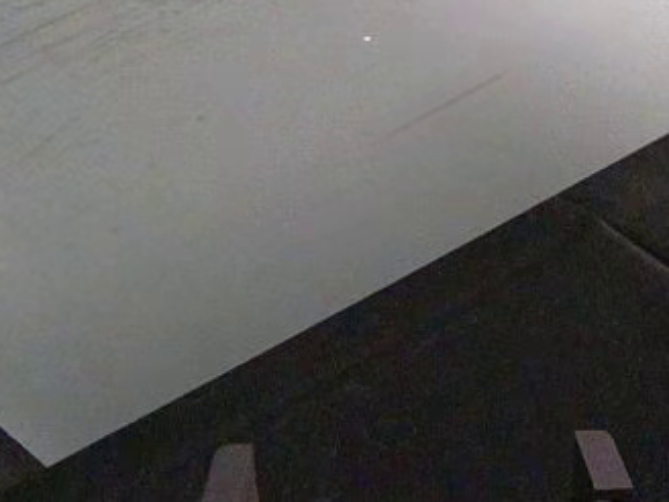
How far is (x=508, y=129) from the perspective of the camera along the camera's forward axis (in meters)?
0.746

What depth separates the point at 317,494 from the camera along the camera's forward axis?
333 mm

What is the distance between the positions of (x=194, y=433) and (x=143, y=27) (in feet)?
1.151

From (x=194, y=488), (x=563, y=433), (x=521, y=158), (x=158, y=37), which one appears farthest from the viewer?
(x=521, y=158)

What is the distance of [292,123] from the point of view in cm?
68.3

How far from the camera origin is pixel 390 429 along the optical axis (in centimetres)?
34.5

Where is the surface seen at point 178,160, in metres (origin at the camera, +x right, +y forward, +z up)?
(-0.128, 0.670, 0.076)

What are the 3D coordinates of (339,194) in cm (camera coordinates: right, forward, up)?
(0.5, 72.4, 5.1)

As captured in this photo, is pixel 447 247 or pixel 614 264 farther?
pixel 447 247

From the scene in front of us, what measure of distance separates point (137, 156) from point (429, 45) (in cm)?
26.4

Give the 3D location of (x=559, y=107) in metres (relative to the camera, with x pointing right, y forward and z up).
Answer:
(0.217, 0.752, 0.138)

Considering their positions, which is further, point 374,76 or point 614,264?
point 374,76

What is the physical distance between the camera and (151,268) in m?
0.706

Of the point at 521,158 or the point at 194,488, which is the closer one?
the point at 194,488

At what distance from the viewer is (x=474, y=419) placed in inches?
13.00

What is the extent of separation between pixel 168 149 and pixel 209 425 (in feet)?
1.068

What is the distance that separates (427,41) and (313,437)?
42.7 cm

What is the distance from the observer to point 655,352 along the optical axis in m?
0.318

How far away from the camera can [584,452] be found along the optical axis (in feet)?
0.555

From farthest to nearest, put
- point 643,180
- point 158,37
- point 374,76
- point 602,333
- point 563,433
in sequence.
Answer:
point 374,76 > point 158,37 > point 643,180 > point 602,333 > point 563,433

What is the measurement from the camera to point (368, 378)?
0.374 m

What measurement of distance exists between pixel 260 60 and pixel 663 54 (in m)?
0.405

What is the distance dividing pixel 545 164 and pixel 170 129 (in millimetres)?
361
